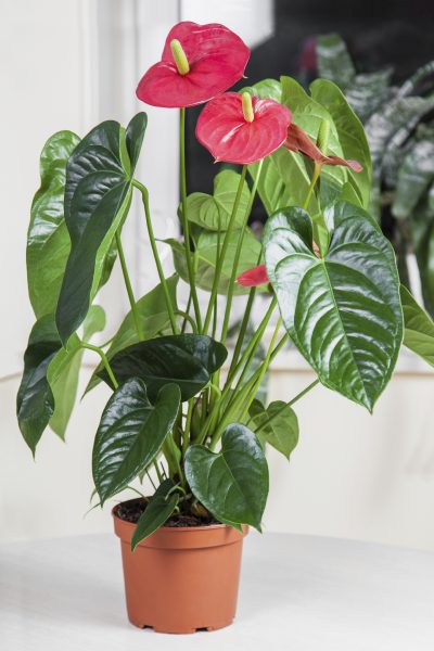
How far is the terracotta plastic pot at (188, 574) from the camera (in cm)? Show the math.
Edge pixels: (114, 530), (247, 530)
Physical size ≈ 12.1 cm
Size in the image = 247 − 114 = 133 px
Focal length ≈ 1610 px
Distance = focal length × physical size ÷ size in the image = 1610 × 12.1 ÷ 133 = 146.5 cm
